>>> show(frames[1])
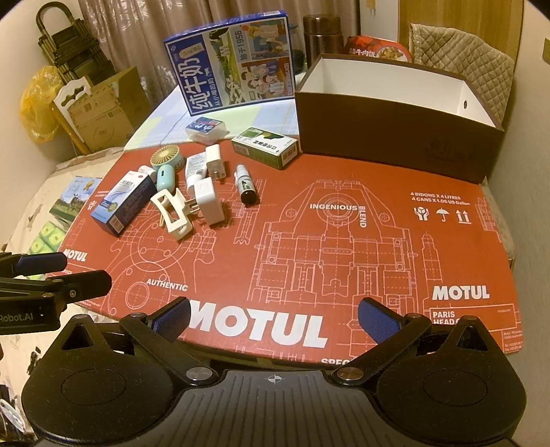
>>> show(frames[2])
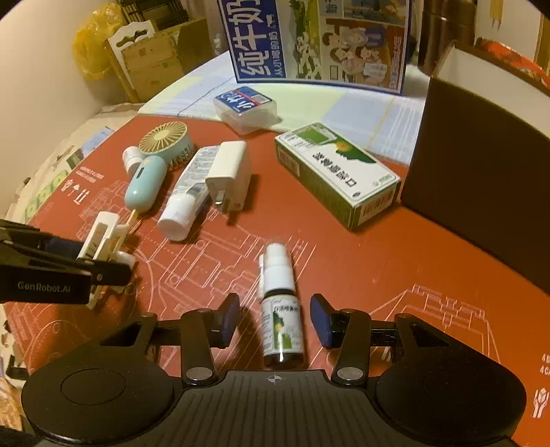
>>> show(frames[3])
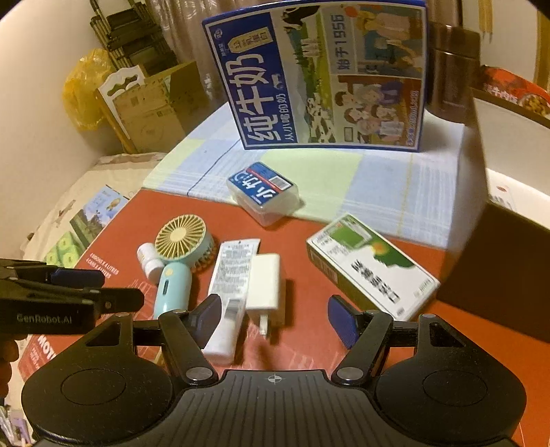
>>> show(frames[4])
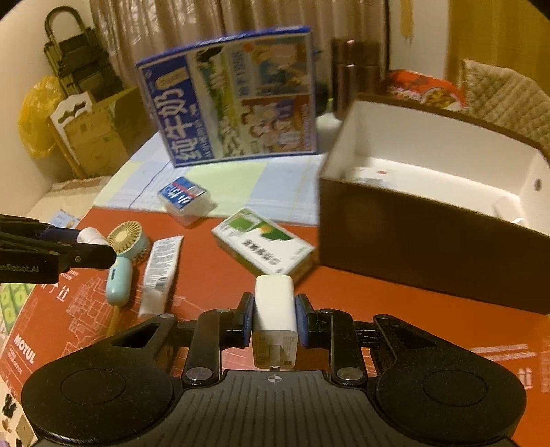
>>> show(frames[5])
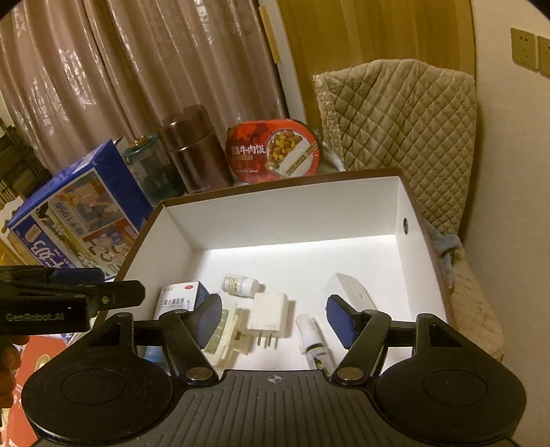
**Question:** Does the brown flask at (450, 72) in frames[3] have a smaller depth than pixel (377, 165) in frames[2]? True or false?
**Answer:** False.

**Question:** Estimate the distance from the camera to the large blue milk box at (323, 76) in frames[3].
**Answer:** About 27.5 centimetres.

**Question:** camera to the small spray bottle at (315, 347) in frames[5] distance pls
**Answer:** About 25.7 centimetres.

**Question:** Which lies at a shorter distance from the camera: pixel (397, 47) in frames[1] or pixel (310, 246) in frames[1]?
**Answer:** Pixel (310, 246) in frames[1].

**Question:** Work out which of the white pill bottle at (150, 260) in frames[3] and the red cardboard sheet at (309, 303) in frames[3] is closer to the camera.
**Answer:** The red cardboard sheet.

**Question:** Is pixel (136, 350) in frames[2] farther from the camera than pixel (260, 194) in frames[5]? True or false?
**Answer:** False.

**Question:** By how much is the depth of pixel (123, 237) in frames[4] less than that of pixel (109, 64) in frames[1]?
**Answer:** 106.2 centimetres.

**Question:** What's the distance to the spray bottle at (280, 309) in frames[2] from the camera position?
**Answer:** About 13.2 centimetres.

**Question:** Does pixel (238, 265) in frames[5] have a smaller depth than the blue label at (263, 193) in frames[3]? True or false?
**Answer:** False.

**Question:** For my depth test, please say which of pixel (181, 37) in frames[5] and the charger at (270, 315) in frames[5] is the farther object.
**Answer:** Pixel (181, 37) in frames[5].

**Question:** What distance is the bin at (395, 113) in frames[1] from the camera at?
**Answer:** About 31.1 centimetres.

